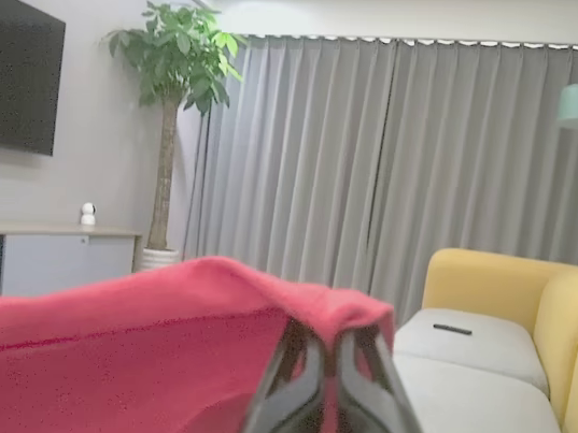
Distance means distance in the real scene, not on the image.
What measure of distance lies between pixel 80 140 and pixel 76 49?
0.511m

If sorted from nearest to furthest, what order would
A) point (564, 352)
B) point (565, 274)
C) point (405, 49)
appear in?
point (564, 352) < point (565, 274) < point (405, 49)

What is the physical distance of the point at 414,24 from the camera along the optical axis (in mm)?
3967

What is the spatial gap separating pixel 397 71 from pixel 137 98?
1.862m

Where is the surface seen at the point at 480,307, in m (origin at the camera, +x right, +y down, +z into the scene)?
(1.036, 0.492, 2.769)

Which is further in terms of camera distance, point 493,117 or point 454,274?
point 493,117

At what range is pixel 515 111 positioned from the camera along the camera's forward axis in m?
3.675

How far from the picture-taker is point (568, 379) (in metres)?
1.483

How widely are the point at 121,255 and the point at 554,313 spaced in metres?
2.409

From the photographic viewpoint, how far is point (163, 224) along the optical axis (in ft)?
12.571

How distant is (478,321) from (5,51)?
260.0 cm

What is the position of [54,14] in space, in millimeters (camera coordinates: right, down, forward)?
(-1268, -1091, 3074)

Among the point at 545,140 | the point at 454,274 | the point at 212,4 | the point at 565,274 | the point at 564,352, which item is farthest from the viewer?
the point at 212,4

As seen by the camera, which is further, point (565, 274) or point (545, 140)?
point (545, 140)

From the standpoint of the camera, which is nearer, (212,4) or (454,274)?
(454,274)

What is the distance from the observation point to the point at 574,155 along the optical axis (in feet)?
11.515

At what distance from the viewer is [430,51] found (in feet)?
12.861

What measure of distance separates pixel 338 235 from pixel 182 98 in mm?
1489

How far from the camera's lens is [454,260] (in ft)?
9.525

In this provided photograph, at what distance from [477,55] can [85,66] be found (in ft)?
8.508

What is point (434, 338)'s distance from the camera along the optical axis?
185.9 cm

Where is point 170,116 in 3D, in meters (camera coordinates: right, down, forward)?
(-0.815, -0.686, 3.836)

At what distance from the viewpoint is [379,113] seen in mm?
4014
